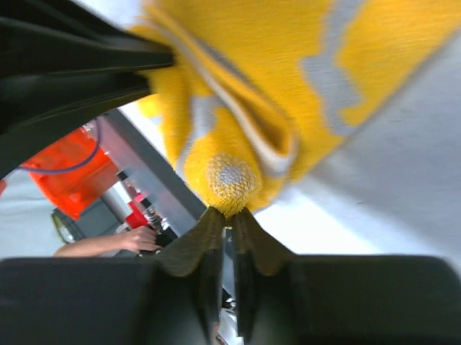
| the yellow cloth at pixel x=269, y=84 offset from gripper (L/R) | 21 millimeters to the right. |
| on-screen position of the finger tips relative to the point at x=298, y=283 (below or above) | Above. |
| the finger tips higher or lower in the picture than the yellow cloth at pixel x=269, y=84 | Lower. |
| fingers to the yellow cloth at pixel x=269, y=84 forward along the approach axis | 26 millimeters. |
